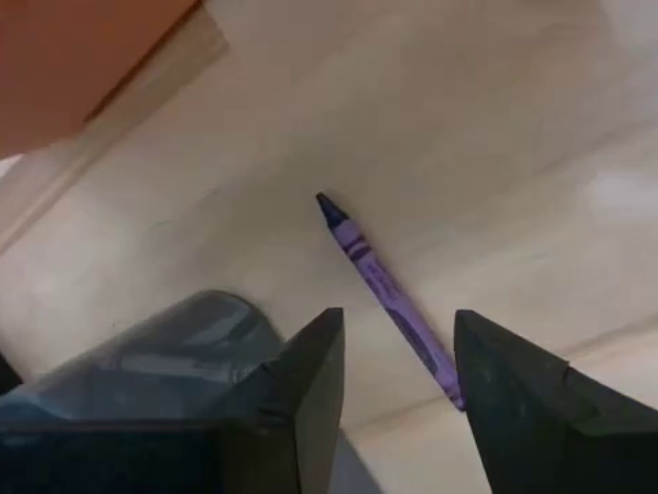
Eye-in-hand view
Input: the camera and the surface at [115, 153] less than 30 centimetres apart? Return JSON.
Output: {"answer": true}
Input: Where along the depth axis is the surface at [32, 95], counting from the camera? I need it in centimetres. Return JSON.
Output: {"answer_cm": 12.1}
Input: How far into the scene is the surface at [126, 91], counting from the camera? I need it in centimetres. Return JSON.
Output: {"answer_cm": 16.5}
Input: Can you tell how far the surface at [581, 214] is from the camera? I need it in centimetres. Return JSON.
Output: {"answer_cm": 12.7}
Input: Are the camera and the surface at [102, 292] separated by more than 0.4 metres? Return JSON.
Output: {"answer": false}
